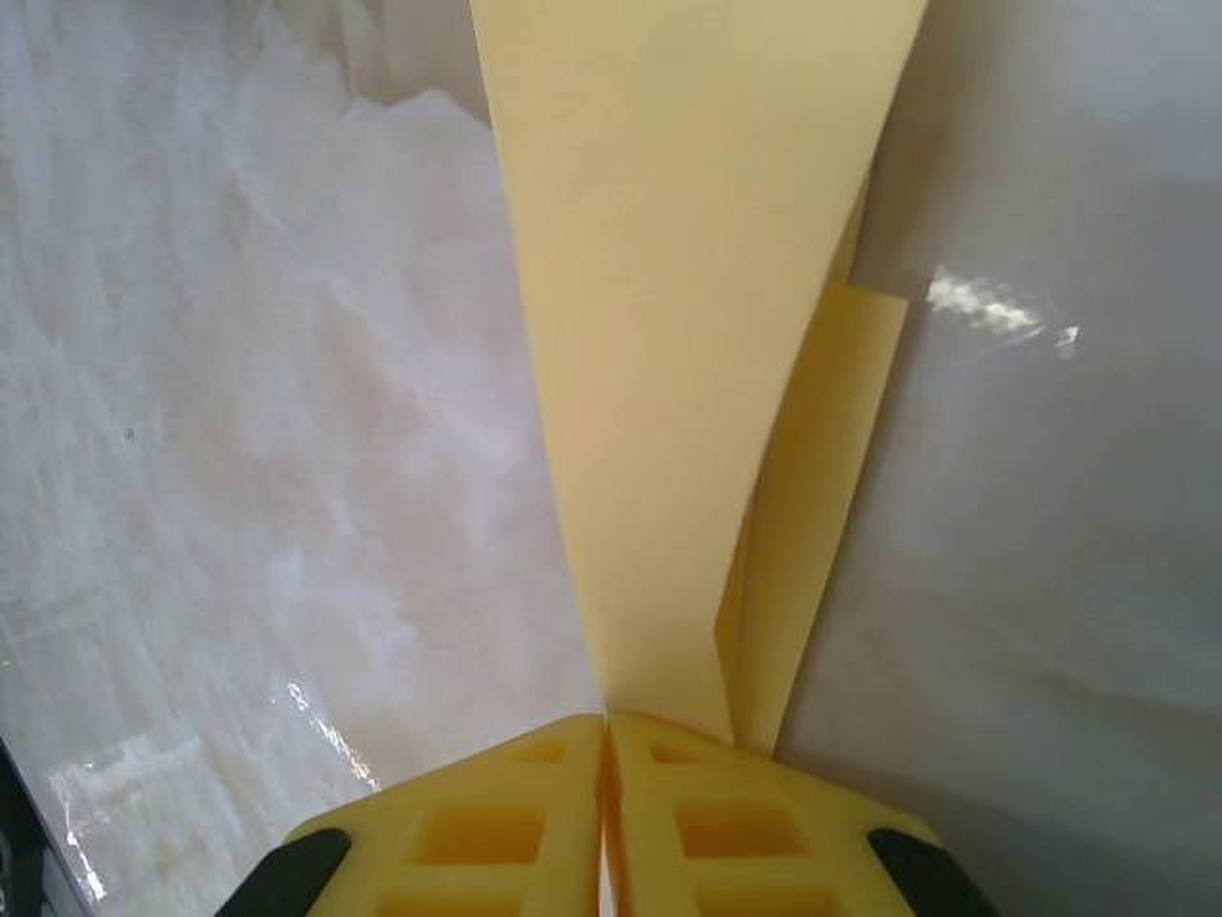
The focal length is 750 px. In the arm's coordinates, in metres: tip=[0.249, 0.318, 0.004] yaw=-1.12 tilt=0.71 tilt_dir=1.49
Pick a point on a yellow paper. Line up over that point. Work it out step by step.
Yellow paper: pixel (690, 142)
Going straight down, the gripper lands at: (618, 749)
Error right in the picture ≈ 0.013 m
Error up in the picture ≈ 0.069 m
Picture right, in the arm's axes = (cos(yaw), sin(yaw)) = (cos(-1.12), sin(-1.12)) = (0.436, -0.900)
Picture up, in the arm's axes = (-sin(yaw), cos(yaw)) = (0.900, 0.436)
Move = error right × picture right + error up × picture up = 0.013 × (0.436, -0.900) + 0.069 × (0.900, 0.436) = (0.068, 0.018) m
Target = tip + move = (0.249, 0.318) + (0.068, 0.018) = (0.317, 0.336) m
Distance to move = √(0.068² + 0.018²) = 0.070 m
Lined up already (within 0.02 m)? 0.070 ≥ 0.02, so no
